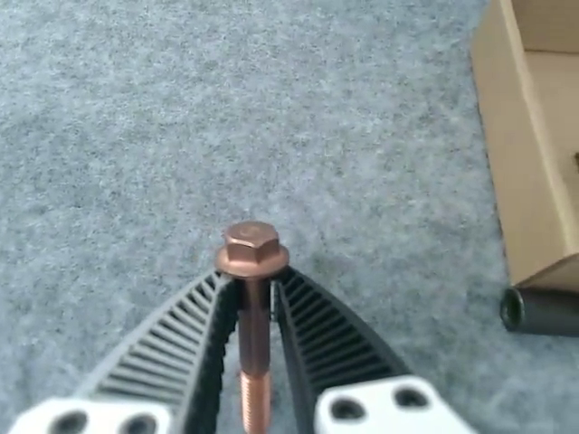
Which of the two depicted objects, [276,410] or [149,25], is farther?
[149,25]

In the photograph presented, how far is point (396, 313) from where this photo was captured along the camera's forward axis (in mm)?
163

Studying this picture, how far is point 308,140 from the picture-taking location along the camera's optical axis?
19.7cm

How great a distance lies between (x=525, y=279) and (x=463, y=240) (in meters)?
0.028

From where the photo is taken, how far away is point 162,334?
95 millimetres

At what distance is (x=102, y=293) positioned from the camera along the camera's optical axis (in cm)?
16.6

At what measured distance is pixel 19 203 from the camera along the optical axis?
0.600 feet

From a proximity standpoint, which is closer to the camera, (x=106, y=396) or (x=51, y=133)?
(x=106, y=396)

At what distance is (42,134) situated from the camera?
19.9 cm

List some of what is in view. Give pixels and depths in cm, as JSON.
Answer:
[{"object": "loose sleeve", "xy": [541, 310], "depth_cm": 15.1}, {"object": "bolt", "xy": [252, 259], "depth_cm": 11.6}]

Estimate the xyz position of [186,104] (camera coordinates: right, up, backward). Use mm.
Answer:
(-51, 59, -206)

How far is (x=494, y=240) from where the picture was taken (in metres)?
0.176

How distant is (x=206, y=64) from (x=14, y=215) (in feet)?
0.388

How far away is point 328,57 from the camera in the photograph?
0.221m

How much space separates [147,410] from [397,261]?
0.123m

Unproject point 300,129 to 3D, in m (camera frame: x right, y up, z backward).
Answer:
(0.006, 0.045, -0.200)

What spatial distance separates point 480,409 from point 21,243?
19.5 centimetres

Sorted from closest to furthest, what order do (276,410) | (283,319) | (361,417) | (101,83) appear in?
1. (361,417)
2. (283,319)
3. (276,410)
4. (101,83)
